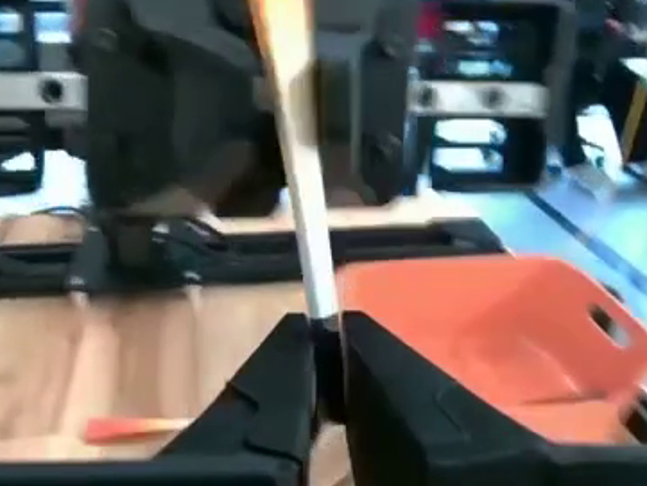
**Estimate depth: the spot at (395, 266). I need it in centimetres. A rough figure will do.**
47 centimetres

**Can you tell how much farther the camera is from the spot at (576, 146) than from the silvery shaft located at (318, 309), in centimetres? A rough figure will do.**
310 centimetres

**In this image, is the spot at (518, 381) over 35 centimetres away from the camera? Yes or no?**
Yes

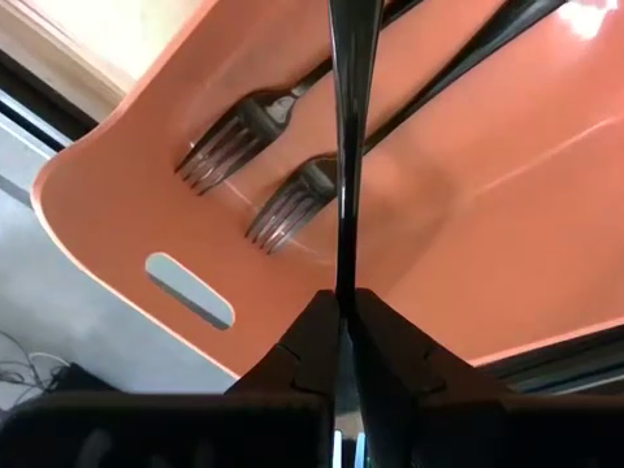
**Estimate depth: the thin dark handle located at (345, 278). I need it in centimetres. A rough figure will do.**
10 centimetres

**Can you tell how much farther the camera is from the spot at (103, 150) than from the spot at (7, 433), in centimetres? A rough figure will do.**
12 centimetres

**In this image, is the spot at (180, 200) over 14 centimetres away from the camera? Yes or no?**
Yes

